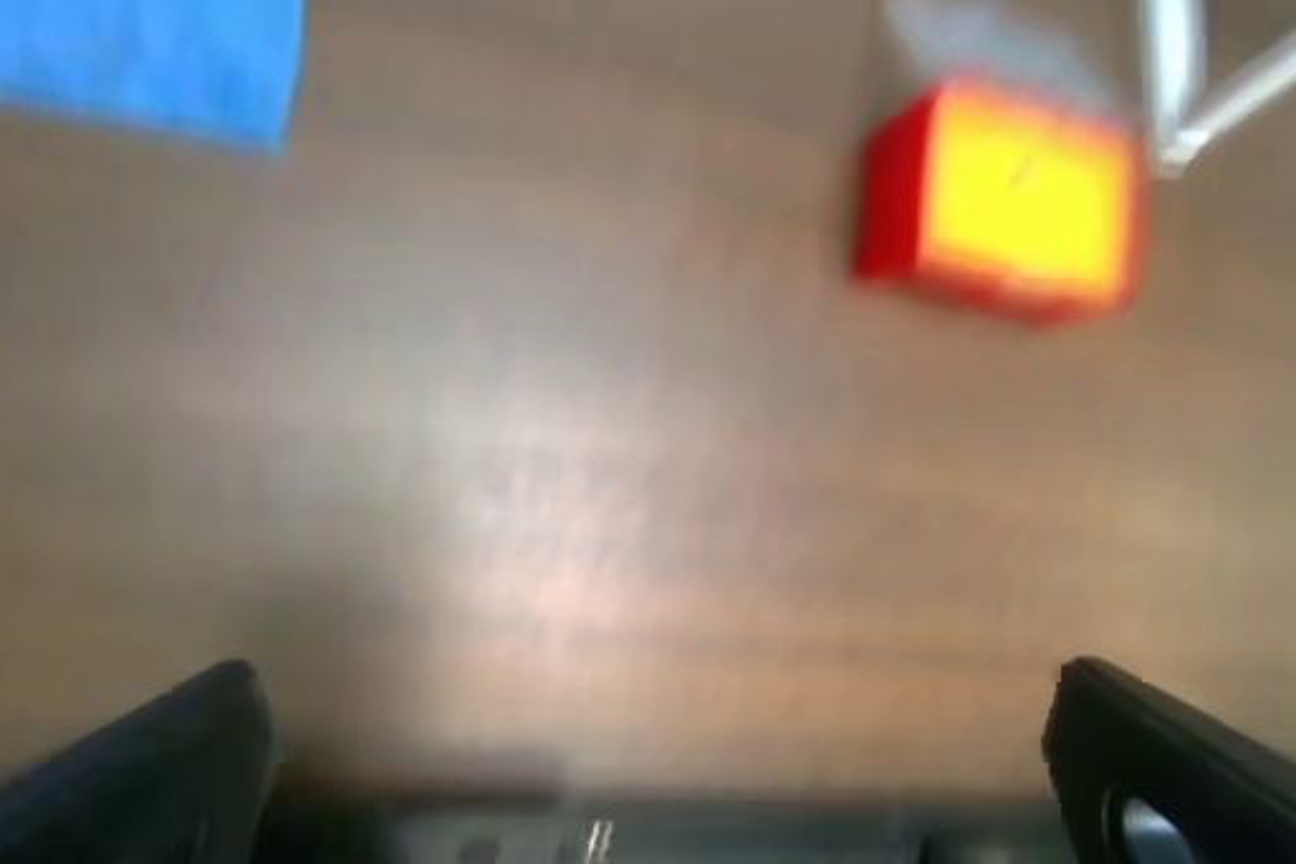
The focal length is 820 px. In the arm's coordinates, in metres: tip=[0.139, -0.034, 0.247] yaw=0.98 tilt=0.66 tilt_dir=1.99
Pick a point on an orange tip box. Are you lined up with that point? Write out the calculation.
Orange tip box: pixel (1001, 178)
Spot straight below the gripper: (439, 541)
Offset right in the picture ≈ 0.239 m
Offset up in the picture ≈ 0.168 m
Picture right, in the arm's axes = (cos(yaw), sin(yaw)) = (cos(0.98), sin(0.98)) = (0.557, 0.830)
Picture up, in the arm's axes = (-sin(yaw), cos(yaw)) = (-0.830, 0.557)
Move = offset right × picture right + offset up × picture up = 0.239 × (0.557, 0.830) + 0.168 × (-0.830, 0.557) = (-0.006, 0.292) m
New position = tip + move = (0.139, -0.034) + (-0.006, 0.292) = (0.133, 0.258) m
Length of the move = √((-0.006)² + 0.292²) = 0.292 m
Lined up (within 0.02 m)? 0.292 ≥ 0.02, so no
